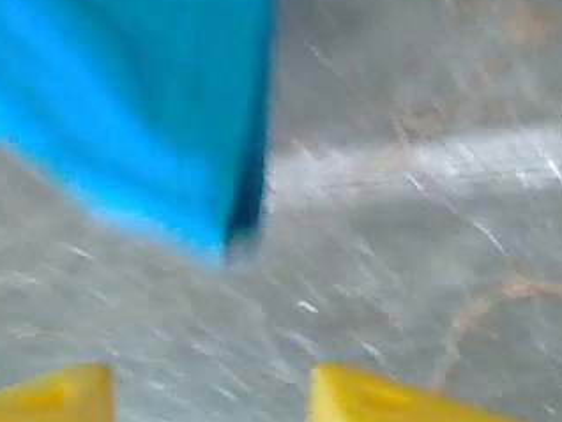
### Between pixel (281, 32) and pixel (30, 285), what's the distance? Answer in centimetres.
It comes to 16.2 cm.

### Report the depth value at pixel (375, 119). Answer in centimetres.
Estimated at 21.9 cm.

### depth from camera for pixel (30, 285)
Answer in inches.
Approximately 11.6 in.

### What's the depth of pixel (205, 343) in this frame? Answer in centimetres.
Depth: 28.4 cm.

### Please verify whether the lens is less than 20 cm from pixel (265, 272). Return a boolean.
False

